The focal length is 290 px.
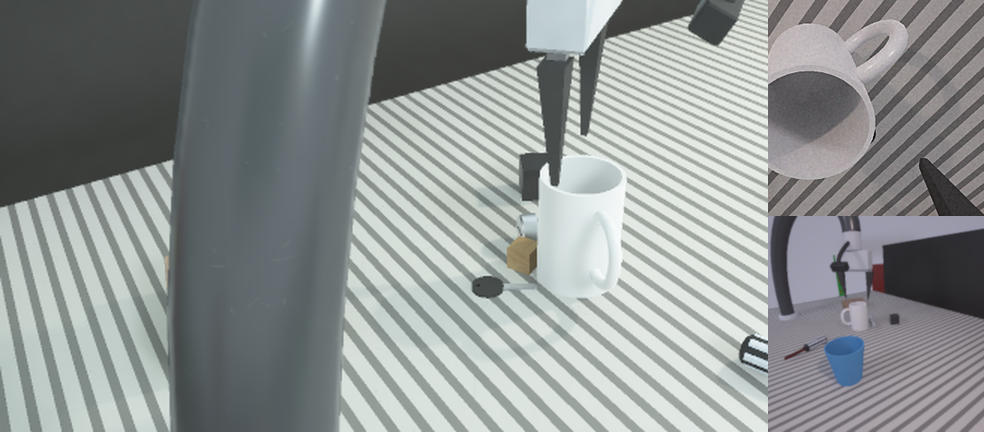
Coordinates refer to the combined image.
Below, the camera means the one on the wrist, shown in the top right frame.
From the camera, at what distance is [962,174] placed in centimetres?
32.0

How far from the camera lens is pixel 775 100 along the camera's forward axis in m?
0.211

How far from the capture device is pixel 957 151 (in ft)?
1.001

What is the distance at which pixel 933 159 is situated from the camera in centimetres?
30.4

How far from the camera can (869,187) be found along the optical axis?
12.08 inches

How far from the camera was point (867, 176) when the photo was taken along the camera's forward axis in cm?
29.9

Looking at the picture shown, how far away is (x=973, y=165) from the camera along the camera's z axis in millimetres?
317
